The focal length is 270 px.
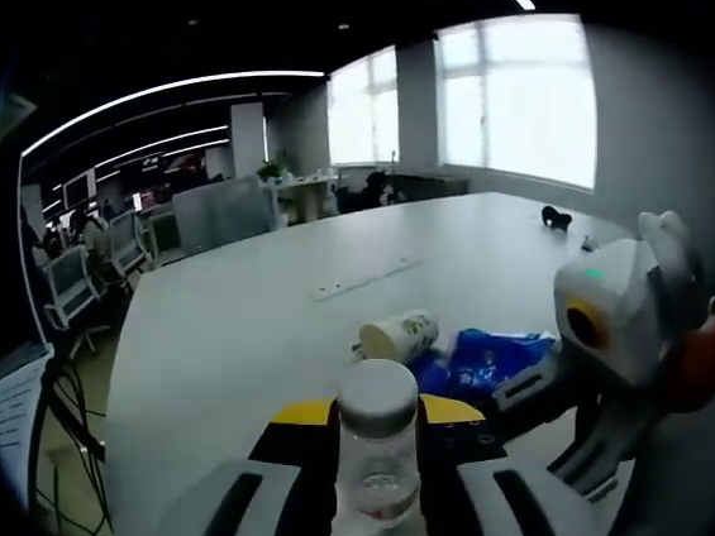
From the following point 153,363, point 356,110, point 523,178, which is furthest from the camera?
point 356,110

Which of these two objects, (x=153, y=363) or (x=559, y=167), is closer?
(x=153, y=363)

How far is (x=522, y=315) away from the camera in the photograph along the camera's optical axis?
0.407m

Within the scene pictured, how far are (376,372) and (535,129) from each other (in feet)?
8.801

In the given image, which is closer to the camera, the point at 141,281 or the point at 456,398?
the point at 456,398

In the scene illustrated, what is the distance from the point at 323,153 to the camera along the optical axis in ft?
14.769

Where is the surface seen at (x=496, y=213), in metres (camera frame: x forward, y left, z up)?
(1.178, -0.680, 0.281)

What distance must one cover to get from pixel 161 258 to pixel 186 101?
3.875m

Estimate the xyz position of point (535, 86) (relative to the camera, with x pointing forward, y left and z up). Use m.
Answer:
(1.617, -1.584, 1.710)

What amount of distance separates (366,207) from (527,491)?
9.192 feet

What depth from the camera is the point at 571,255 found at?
2.139 ft

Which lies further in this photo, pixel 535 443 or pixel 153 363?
pixel 153 363

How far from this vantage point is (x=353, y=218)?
1.123 m

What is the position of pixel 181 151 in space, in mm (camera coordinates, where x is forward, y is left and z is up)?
(4557, 3869, 2631)

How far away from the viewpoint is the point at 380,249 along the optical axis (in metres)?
0.742

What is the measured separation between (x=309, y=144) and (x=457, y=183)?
3.412 metres

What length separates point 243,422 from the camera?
25.3cm

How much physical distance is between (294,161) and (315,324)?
5.654 meters

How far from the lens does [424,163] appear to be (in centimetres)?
291.7

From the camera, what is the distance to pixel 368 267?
63.3 centimetres

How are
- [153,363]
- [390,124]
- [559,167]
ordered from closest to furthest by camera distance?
1. [153,363]
2. [559,167]
3. [390,124]

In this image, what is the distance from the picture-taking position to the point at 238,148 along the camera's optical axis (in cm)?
471.7

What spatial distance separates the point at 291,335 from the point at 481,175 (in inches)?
103.12
